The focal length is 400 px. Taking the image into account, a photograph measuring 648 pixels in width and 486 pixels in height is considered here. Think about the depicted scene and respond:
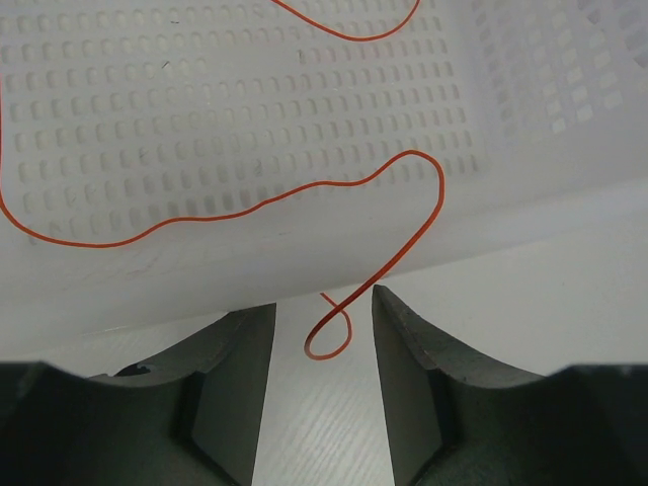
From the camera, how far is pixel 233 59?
0.230 m

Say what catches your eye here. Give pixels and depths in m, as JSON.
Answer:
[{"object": "white basket", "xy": [203, 100], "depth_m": 0.222}]

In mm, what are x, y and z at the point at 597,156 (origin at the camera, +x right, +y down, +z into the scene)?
(127, -43, 184)

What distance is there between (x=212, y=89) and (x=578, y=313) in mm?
266

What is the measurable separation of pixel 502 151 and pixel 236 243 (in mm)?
167

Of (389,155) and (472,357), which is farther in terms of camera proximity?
(389,155)

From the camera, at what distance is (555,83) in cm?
21.0

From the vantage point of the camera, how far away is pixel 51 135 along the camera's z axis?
0.670 feet

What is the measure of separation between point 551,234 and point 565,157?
0.088 m

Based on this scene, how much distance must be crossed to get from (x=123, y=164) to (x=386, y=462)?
214 mm

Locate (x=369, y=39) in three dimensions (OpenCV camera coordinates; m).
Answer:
(0.027, -0.132, 0.248)

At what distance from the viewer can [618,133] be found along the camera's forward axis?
0.593 ft

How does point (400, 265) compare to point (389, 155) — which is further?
point (389, 155)

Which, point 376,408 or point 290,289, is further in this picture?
point 376,408

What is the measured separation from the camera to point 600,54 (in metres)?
0.190

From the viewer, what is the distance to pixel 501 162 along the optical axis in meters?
0.240

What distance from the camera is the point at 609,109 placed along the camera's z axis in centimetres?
18.6

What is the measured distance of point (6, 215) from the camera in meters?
0.195
